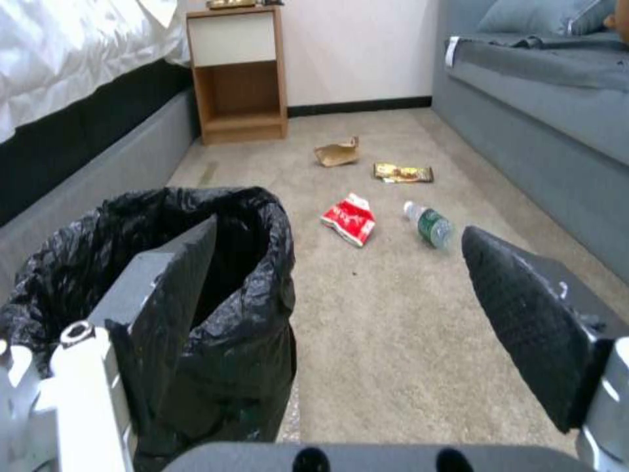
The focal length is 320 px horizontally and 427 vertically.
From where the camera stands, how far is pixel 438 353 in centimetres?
58.3

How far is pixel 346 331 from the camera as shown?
634 millimetres

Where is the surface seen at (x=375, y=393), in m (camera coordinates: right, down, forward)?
(0.104, 0.197, 0.530)

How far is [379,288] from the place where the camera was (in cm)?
72.1

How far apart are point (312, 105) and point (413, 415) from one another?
60.24 inches

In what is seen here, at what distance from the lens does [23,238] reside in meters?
0.606

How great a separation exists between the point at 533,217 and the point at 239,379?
3.125 ft

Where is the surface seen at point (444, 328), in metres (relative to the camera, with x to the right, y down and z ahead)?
(0.258, 0.137, 0.624)

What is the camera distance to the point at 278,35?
1.389 metres

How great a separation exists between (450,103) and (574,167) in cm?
82.8

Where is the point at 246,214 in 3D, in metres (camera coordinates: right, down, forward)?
(-0.088, -0.021, 0.420)

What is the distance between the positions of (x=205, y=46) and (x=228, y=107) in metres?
0.388

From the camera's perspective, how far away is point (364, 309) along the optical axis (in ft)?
2.212

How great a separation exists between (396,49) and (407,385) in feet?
5.023

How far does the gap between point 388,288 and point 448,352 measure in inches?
6.75

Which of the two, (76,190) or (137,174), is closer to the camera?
(76,190)

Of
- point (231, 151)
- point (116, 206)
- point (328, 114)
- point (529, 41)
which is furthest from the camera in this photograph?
point (328, 114)

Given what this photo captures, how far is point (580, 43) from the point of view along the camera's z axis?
2.952ft

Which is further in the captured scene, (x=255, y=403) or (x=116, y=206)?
(x=116, y=206)

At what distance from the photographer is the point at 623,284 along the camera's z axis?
0.684 meters

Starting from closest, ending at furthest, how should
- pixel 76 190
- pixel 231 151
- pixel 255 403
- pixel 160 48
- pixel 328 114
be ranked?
pixel 255 403, pixel 76 190, pixel 160 48, pixel 231 151, pixel 328 114

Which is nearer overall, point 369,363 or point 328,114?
point 369,363

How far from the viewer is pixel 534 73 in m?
0.881
